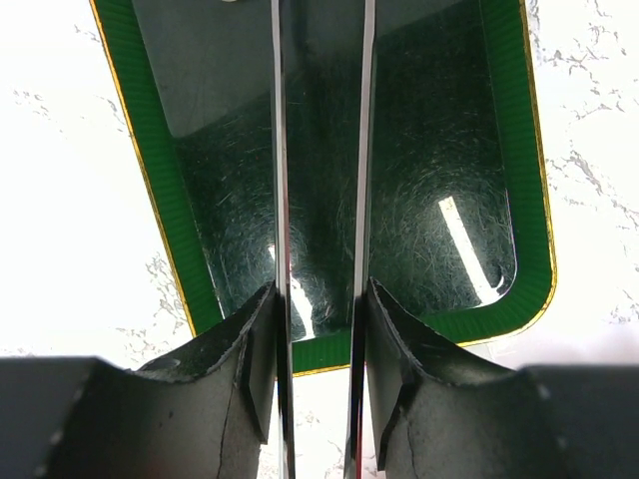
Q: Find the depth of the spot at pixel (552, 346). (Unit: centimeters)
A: About 21.6 centimeters.
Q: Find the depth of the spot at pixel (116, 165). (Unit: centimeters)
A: About 20.9 centimeters.
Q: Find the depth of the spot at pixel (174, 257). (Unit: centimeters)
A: About 19.3 centimeters.
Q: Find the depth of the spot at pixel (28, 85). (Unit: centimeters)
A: About 20.3 centimeters.
